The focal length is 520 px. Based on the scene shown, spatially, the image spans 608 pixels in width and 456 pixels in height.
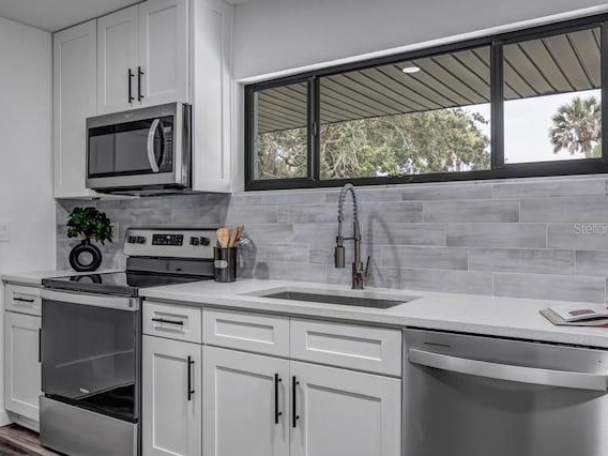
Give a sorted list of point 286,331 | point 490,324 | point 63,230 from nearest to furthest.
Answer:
1. point 490,324
2. point 286,331
3. point 63,230

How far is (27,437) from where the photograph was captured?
9.78ft

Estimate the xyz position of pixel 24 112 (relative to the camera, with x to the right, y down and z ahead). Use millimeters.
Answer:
(-1800, -740, 3305)

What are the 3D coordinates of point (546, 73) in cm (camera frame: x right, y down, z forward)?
(101, -65, 219)

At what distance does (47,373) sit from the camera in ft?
9.21

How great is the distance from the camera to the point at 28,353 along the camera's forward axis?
3.01m

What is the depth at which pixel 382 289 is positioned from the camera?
2.46 m

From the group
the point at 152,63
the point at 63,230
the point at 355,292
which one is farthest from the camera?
the point at 63,230

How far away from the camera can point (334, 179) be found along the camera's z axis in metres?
2.74

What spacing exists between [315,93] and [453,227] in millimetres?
1069

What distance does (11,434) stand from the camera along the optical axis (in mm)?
3029

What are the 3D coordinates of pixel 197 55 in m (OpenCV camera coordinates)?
(-0.57, -0.92, 2.75)

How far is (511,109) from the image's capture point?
2.25m

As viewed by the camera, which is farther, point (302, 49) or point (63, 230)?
point (63, 230)

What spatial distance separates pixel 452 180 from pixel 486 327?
37.3 inches

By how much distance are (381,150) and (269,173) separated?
28.2 inches

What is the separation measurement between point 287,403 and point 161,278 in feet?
3.96

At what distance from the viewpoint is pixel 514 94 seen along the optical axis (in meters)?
2.24

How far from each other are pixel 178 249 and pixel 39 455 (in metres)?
1.30

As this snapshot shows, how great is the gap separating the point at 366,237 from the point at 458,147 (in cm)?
60

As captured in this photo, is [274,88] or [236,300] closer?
[236,300]

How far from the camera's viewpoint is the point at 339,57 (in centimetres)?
263

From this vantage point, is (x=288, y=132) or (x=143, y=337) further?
(x=288, y=132)
